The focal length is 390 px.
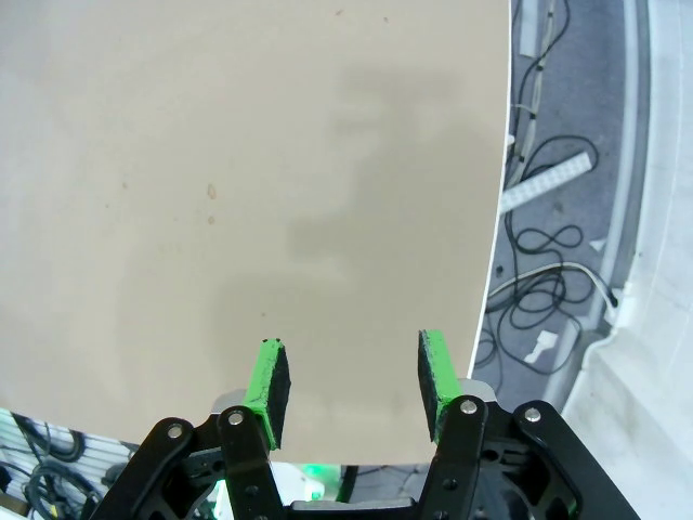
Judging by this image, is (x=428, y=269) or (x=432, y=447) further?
(x=432, y=447)

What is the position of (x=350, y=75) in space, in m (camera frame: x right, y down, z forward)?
(0.002, -0.136, 0.254)

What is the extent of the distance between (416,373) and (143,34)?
0.369m

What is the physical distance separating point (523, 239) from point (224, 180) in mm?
1166

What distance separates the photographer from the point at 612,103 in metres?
1.049

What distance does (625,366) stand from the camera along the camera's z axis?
1145 mm

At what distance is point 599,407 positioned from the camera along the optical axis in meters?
1.236

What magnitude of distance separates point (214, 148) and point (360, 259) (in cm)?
13.9

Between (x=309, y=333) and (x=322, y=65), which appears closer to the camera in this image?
(x=322, y=65)

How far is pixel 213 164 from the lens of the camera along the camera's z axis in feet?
0.901

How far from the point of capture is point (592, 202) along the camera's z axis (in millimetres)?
1175

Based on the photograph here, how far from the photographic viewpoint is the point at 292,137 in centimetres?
27.0

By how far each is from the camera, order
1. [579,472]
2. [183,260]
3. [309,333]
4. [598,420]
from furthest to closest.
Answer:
[598,420]
[309,333]
[183,260]
[579,472]

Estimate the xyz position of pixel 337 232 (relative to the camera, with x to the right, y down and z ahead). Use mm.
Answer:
(-7, -27, 296)

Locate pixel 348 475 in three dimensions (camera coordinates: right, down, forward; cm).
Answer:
(0.1, 33.6, 57.6)

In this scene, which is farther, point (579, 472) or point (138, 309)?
point (138, 309)

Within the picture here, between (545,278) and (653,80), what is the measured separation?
87.3 cm

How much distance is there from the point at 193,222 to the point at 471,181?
0.712ft

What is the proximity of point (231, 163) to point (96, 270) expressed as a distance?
0.161 meters

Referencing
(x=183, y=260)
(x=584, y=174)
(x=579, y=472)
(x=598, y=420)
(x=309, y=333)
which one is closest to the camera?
(x=579, y=472)

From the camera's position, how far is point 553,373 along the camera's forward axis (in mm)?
1422

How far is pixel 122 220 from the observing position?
28.7 centimetres

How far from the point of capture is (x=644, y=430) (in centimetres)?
96.3
